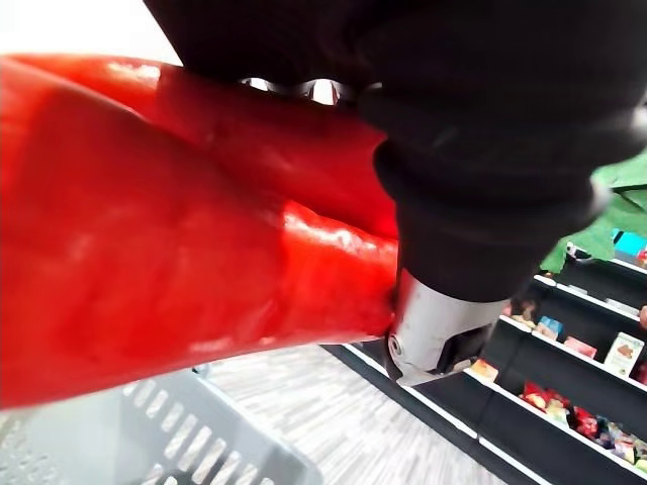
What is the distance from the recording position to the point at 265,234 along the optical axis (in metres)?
0.085

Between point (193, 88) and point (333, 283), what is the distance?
0.223 feet

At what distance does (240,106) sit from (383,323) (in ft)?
0.272

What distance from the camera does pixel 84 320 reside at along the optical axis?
0.209 feet

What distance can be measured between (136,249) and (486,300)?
92mm

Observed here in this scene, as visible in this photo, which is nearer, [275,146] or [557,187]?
[557,187]

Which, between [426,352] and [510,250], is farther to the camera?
[426,352]

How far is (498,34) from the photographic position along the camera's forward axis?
0.143 feet

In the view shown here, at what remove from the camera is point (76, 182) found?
0.060m

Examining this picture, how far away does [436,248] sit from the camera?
0.080 m

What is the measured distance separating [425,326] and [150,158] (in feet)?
0.296

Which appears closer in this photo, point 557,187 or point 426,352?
point 557,187

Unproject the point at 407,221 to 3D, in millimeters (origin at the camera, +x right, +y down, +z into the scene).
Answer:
(20, -8, 80)

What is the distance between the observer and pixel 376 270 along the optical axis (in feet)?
0.335

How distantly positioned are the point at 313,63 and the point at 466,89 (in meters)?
0.039

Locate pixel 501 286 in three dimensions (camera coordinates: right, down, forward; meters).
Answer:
(0.047, 0.010, 0.085)

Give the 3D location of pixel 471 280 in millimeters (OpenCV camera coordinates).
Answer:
(38, 8, 84)

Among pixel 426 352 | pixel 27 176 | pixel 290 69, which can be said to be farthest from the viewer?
pixel 426 352

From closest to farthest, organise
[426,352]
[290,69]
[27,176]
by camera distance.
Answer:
1. [27,176]
2. [290,69]
3. [426,352]

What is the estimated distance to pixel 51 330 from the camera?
6.0cm

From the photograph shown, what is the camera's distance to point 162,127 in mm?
77

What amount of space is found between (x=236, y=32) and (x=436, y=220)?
6.1 cm

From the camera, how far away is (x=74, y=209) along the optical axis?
0.060 meters
